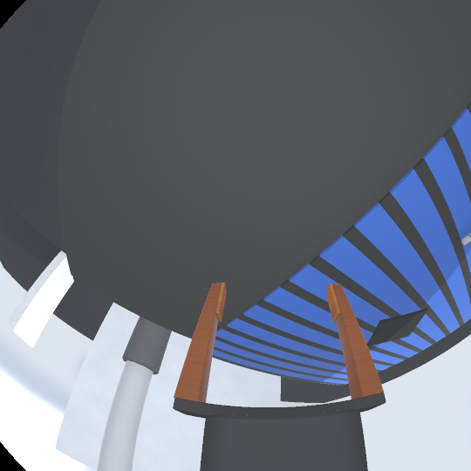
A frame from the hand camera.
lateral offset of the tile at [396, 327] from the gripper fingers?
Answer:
16.1cm to the right
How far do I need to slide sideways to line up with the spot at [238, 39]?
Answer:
2.2cm to the left
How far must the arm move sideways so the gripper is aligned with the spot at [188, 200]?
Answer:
5.8cm to the left
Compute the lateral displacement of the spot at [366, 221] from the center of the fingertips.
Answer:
6.0cm to the right
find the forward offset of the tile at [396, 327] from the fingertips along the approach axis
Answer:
1.9cm
